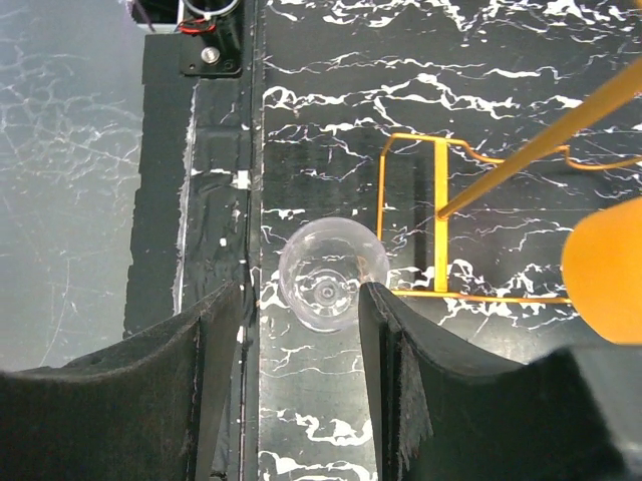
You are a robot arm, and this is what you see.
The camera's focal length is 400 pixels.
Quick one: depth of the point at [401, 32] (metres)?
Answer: 0.455 m
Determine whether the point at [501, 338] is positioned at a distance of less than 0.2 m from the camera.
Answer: no
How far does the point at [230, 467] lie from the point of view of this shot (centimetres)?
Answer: 36.5 cm
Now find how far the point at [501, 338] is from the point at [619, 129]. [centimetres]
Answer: 27.3 cm
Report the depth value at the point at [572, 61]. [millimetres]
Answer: 450 mm
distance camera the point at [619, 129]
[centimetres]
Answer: 43.4 cm
